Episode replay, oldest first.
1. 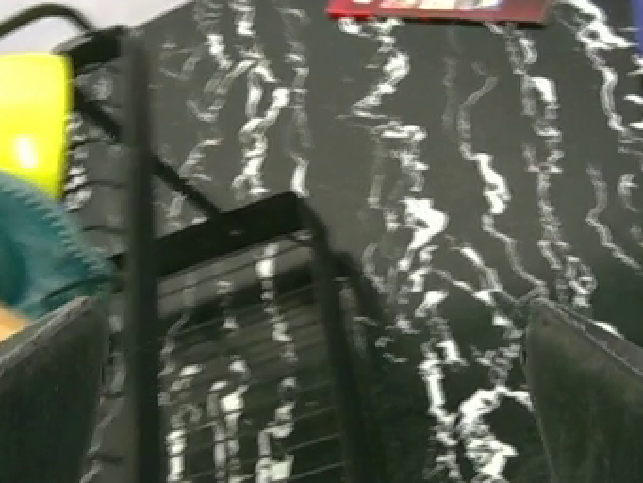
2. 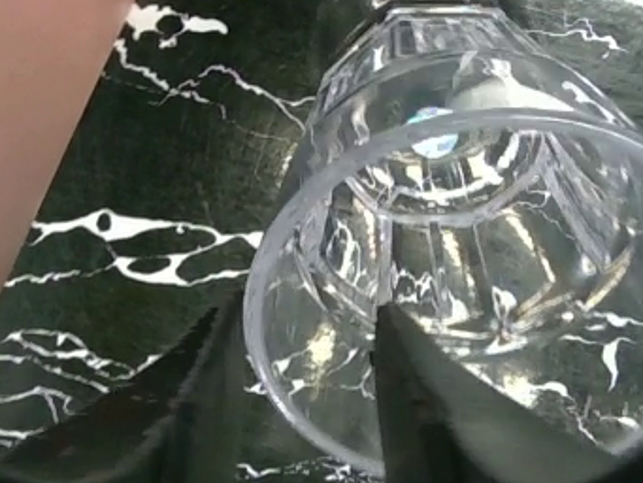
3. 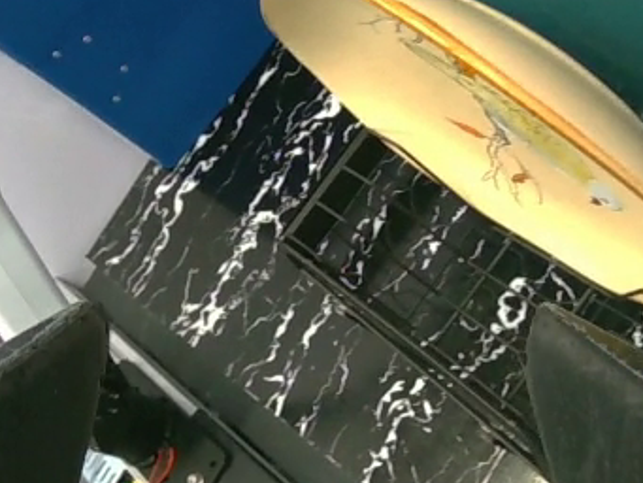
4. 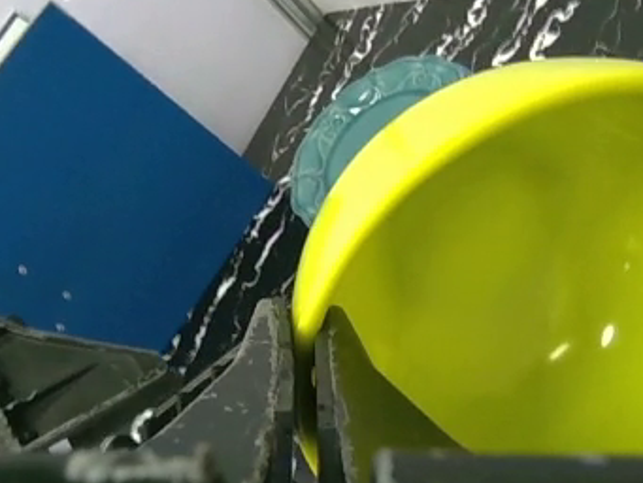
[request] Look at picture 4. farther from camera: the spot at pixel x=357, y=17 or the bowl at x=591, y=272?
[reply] spot at pixel x=357, y=17
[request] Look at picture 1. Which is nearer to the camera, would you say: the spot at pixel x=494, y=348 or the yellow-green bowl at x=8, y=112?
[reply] yellow-green bowl at x=8, y=112
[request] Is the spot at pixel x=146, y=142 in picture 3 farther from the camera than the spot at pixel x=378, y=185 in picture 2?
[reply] Yes
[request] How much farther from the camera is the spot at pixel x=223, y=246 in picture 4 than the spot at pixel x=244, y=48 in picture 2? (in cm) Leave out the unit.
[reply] 63.9
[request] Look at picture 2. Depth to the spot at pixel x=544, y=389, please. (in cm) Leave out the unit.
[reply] 25.2
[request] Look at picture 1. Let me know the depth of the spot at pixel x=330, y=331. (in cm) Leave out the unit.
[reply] 46.1
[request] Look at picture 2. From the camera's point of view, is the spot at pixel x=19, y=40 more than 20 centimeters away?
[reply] No
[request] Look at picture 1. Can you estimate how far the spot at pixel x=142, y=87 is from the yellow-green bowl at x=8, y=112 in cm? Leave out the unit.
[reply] 6.1
